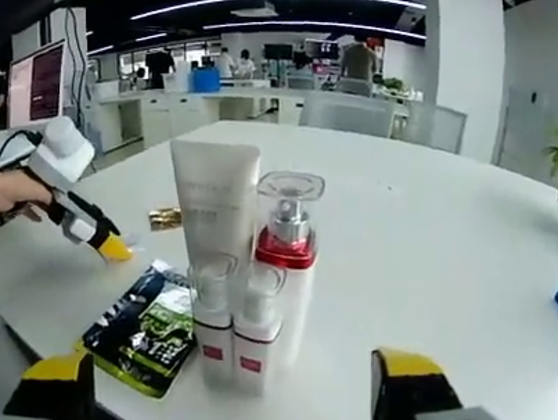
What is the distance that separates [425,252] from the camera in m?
0.40

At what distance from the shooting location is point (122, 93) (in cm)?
321.4

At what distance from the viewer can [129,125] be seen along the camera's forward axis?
3.35m

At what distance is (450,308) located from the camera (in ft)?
0.97

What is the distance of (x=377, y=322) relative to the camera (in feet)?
0.92

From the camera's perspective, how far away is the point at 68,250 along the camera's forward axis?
35.3cm

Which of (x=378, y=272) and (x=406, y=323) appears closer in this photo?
(x=406, y=323)

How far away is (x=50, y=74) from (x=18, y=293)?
552 millimetres

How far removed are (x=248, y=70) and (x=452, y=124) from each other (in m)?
4.41

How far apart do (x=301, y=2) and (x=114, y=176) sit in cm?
539.2

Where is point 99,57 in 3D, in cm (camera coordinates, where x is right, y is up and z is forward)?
(-346.4, 318.4, 447.4)

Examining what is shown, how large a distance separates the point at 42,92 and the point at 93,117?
304.1cm

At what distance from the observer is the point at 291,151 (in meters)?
0.82

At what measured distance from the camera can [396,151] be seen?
91.4cm

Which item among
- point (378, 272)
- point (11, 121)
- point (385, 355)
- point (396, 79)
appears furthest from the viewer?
point (396, 79)

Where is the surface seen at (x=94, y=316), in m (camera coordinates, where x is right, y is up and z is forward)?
(-0.194, -0.115, 0.252)

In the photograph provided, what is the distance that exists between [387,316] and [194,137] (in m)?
0.86

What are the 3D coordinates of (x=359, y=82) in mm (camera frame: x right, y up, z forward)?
(1074, 1628, 3414)

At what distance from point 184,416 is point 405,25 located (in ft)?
19.66

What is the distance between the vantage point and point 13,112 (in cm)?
56.7

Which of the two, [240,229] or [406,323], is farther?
[406,323]

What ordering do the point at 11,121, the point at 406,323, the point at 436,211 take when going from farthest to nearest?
the point at 11,121, the point at 436,211, the point at 406,323

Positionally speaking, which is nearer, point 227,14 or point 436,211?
point 436,211
